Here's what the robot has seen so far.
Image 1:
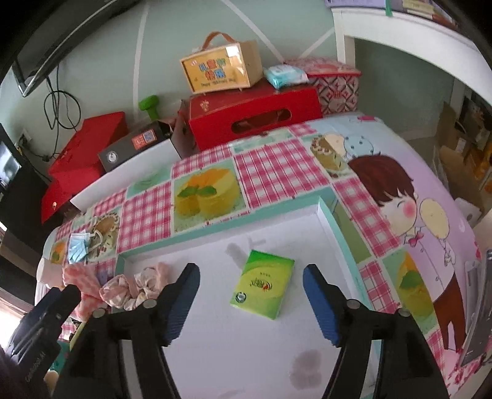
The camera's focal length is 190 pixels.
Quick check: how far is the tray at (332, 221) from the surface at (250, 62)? 44.8 centimetres
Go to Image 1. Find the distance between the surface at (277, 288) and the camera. 16.8 centimetres
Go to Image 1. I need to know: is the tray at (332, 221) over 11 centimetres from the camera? Yes
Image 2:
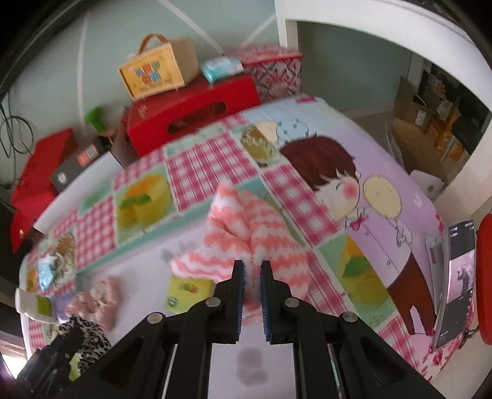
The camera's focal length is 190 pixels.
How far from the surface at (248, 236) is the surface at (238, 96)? 41.3 centimetres
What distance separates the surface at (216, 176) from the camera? 27.0 centimetres
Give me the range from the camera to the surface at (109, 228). 25.6 centimetres
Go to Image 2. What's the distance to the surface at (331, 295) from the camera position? 17.1 centimetres
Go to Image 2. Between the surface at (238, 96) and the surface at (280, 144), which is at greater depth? The surface at (238, 96)
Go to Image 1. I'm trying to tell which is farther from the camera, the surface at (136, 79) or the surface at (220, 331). The surface at (136, 79)
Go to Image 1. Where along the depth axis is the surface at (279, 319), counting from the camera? 17.1 centimetres
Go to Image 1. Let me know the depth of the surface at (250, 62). 36.6 centimetres
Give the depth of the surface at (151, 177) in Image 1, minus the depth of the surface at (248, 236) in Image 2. 22.8 centimetres
